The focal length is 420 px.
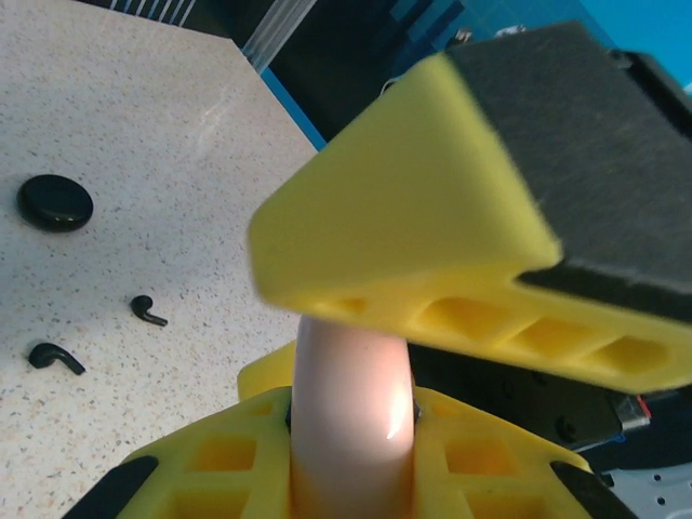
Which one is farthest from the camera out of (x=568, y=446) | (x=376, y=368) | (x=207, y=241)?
(x=207, y=241)

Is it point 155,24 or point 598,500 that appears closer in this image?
point 598,500

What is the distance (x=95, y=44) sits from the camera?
0.472 meters

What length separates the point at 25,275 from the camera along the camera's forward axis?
0.288 m

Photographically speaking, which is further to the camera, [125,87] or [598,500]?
[125,87]

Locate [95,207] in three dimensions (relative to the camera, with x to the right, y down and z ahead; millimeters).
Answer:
(-213, -44, 355)

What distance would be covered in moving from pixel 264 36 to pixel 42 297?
624mm

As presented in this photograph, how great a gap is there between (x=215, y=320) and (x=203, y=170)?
19.3 cm

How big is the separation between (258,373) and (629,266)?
0.103m

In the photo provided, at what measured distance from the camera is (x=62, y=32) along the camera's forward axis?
445mm

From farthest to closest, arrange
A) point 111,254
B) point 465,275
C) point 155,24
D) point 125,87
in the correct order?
point 155,24, point 125,87, point 111,254, point 465,275

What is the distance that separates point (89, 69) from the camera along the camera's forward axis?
1.455 feet

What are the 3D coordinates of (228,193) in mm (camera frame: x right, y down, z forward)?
(-136, -76, 488)

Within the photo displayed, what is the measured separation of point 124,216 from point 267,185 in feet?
0.694

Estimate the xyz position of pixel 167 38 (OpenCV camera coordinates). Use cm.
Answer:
(-25.0, -30.8, 58.3)

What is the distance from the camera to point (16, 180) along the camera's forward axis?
0.321 meters

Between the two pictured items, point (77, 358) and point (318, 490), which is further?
point (77, 358)

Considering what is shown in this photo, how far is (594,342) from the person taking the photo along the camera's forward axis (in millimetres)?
52

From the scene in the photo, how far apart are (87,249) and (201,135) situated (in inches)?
9.24

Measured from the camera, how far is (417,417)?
7.2 cm

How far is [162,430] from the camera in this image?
0.294m

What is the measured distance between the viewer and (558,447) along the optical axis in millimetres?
64

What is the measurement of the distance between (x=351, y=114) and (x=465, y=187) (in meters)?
0.738
